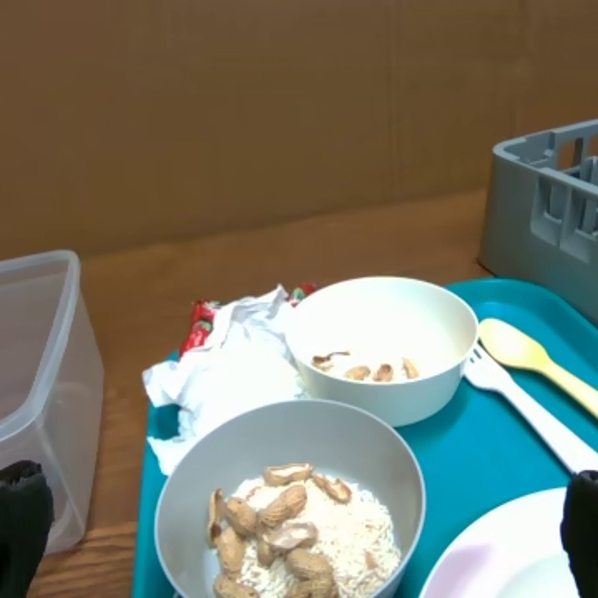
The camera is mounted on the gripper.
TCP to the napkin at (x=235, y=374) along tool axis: 0.20 m
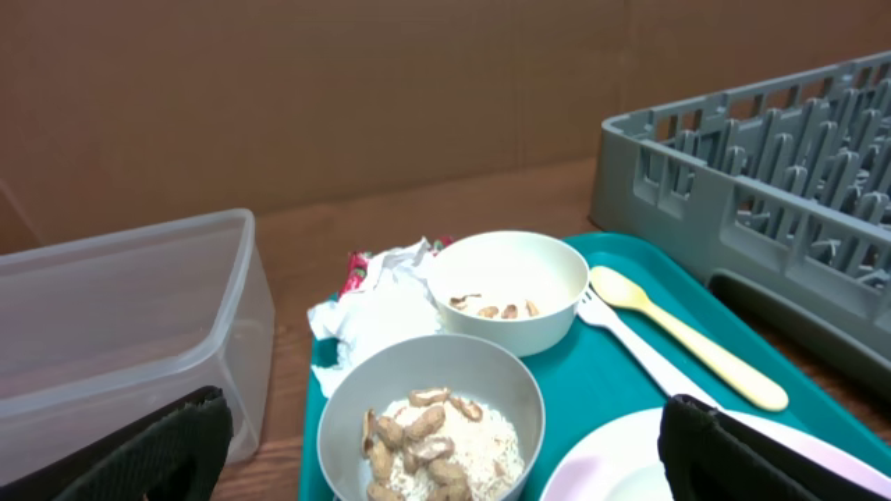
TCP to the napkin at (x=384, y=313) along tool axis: 0.20 m
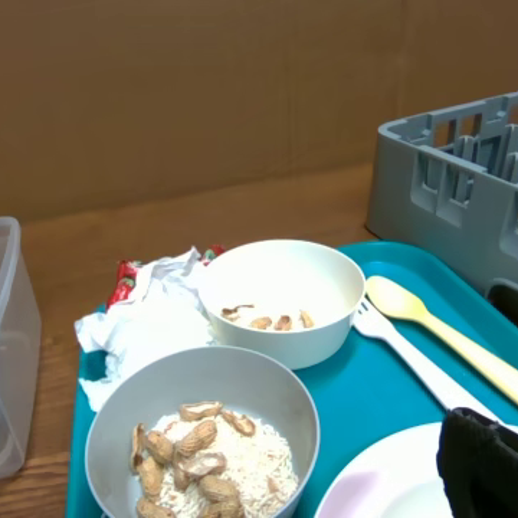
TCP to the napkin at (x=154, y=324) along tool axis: 0.20 m
